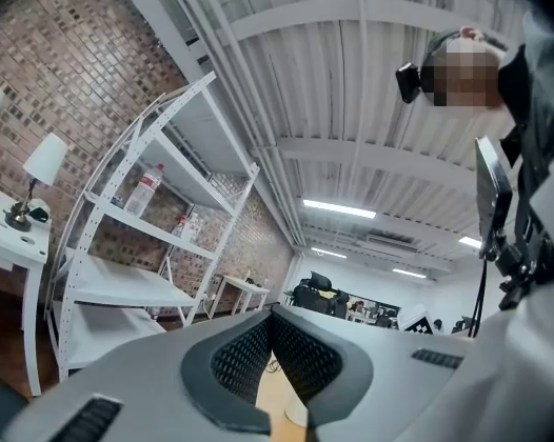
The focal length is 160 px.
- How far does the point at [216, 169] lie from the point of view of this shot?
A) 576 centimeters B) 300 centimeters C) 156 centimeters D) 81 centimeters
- C
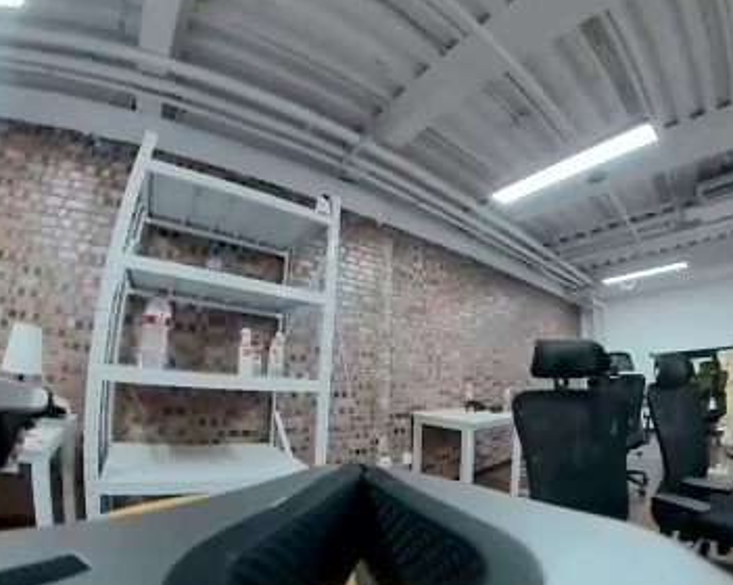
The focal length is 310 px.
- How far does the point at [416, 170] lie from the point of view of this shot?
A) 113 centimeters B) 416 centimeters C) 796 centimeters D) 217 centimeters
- D
